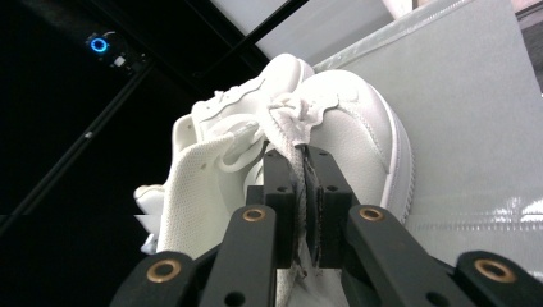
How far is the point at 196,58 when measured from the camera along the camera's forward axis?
137.5cm

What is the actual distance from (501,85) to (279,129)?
6.37 inches

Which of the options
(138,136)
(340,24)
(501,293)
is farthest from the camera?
(340,24)

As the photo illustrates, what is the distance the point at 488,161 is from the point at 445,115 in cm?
5.1

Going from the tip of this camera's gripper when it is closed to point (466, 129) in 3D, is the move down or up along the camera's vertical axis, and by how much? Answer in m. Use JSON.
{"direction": "up", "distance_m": 0.022}

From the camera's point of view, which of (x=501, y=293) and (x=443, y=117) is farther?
(x=443, y=117)

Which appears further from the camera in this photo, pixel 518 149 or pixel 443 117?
pixel 443 117

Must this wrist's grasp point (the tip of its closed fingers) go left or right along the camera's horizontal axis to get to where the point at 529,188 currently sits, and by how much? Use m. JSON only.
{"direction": "right", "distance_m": 0.126}

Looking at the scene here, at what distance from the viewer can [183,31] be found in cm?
132.1

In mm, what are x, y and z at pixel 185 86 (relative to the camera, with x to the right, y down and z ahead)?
(-421, -328, 1362)

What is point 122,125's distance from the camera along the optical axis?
3.785ft

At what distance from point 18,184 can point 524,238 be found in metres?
1.239

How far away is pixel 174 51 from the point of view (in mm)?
1315

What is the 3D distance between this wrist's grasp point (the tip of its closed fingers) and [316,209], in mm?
28

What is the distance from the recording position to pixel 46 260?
937 mm

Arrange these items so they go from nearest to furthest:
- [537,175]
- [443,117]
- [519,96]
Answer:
[537,175]
[519,96]
[443,117]

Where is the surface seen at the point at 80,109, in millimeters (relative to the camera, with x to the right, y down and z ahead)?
(-737, -169, 1067)

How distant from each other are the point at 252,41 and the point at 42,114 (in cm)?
82.4

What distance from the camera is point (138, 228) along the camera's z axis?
1147mm

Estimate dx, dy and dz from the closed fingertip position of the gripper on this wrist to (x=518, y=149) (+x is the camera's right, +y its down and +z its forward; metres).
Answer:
(0.132, -0.009, 0.045)

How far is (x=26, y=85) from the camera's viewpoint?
3.180 ft

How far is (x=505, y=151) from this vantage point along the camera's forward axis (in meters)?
0.161

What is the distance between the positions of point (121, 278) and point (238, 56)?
108.1 centimetres

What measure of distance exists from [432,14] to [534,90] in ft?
0.458

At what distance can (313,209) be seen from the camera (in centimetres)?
9.0

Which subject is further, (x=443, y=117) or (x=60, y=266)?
(x=60, y=266)

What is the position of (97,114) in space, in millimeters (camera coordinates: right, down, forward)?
(-691, -154, 1105)
